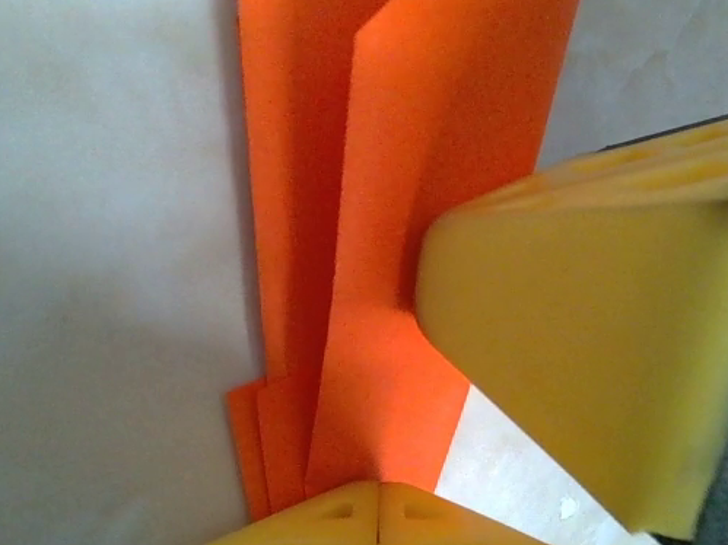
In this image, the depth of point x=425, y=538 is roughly 7.0 cm.
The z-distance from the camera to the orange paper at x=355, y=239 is 7.0 cm.
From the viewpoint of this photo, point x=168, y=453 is 7.1 cm away.
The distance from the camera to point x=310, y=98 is 7.1 cm.
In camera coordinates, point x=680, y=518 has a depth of 5.1 cm.
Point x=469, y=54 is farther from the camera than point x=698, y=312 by 2.4 cm.
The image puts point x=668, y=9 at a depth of 13.1 cm.
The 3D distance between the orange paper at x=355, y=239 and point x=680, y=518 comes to 4.5 cm.
